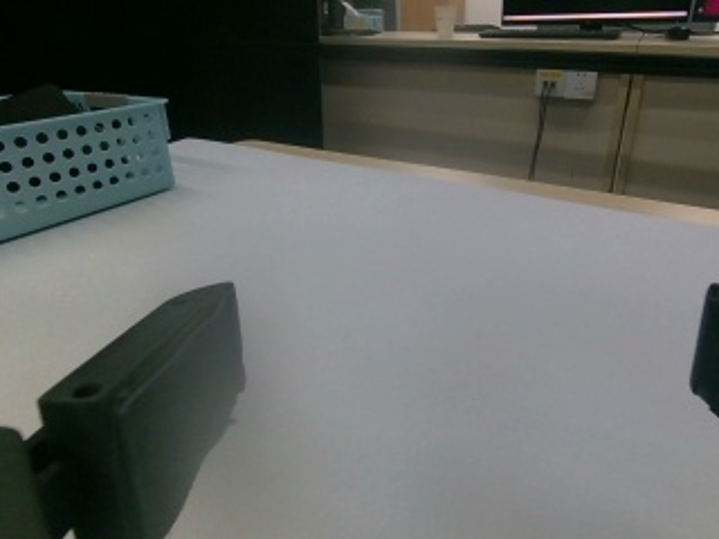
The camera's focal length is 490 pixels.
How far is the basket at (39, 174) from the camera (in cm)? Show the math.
Real size ≈ 7.9 cm
Edges: (38, 122), (68, 219)
Size in the image = sqrt((68 - 38)^2 + (219 - 122)^2) = 102 px
Depth = focal length * real size / size in the image = 490 * 7.9 / 102 = 38.0 cm
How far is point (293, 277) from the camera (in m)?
0.325
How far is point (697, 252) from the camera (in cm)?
35.2
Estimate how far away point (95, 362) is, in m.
0.063
